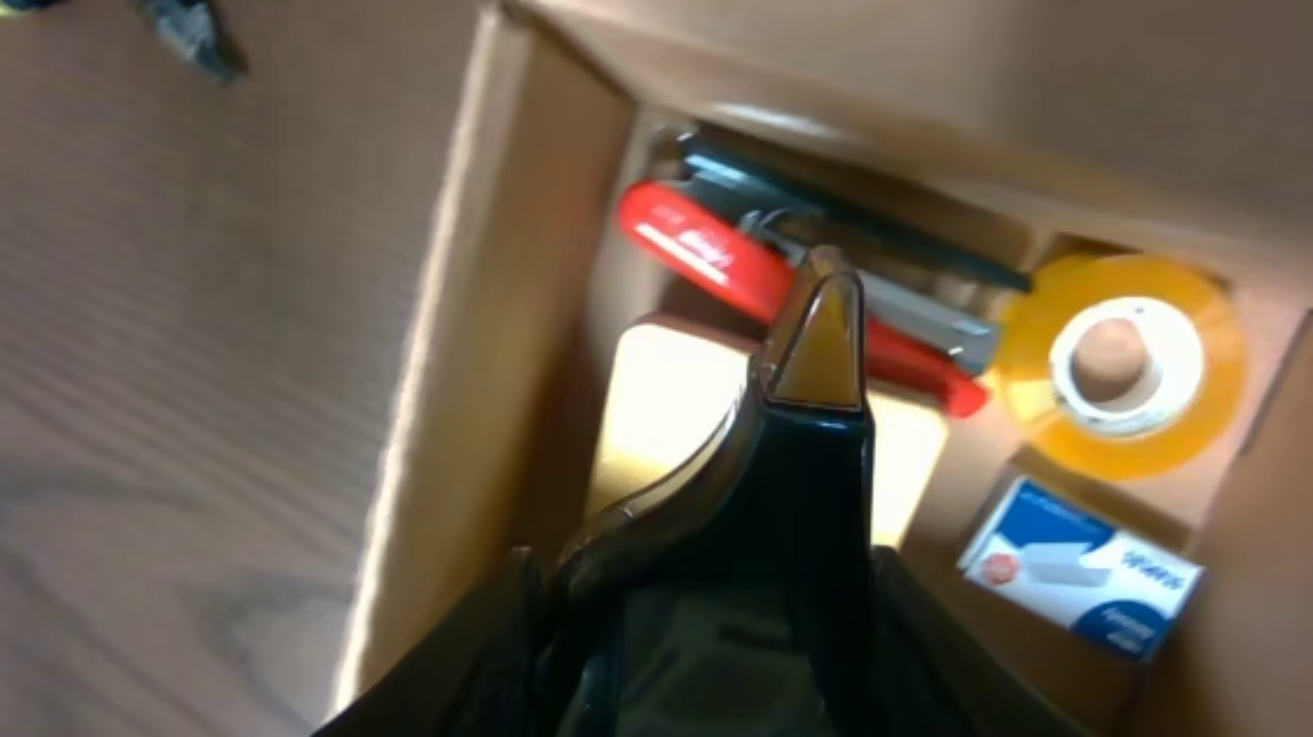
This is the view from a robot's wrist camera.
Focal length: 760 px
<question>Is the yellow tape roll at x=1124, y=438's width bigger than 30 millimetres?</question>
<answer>Yes.</answer>
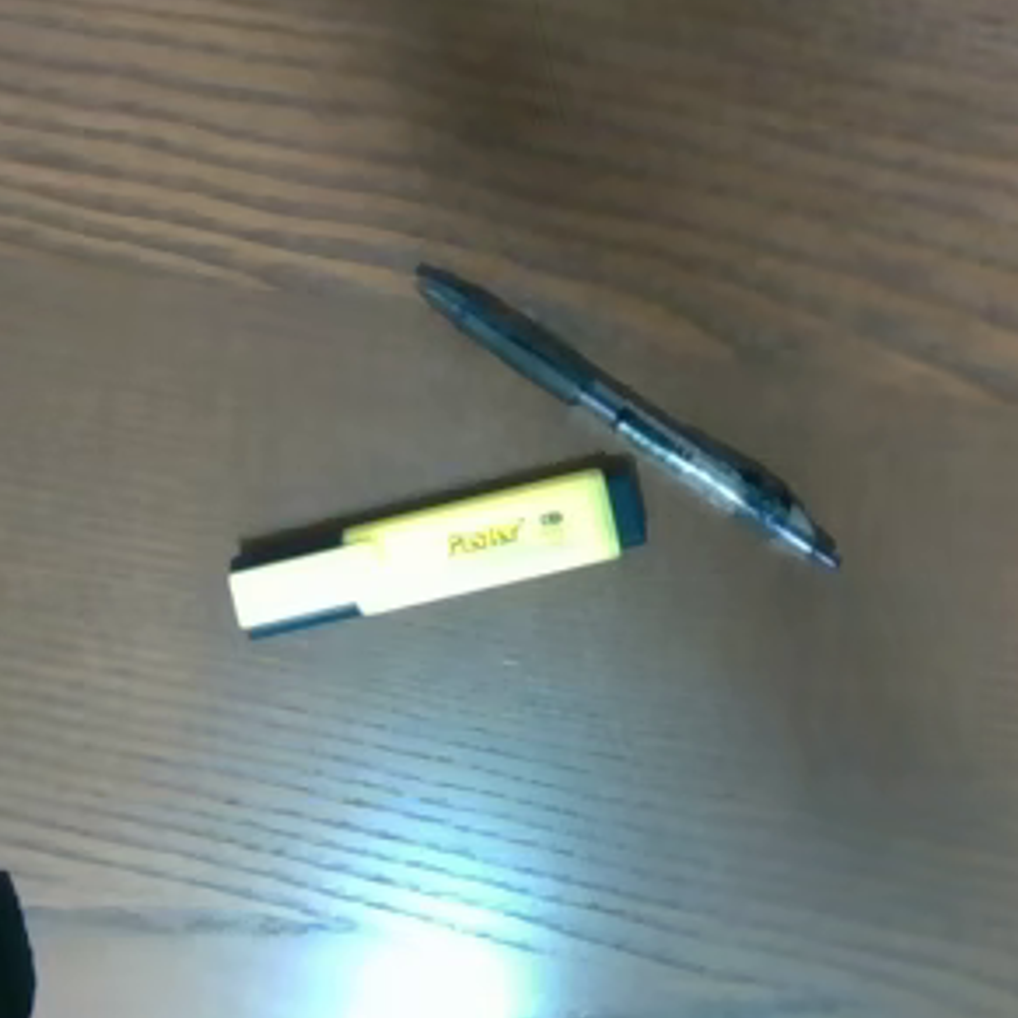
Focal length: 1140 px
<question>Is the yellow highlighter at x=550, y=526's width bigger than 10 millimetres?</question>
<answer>Yes.</answer>
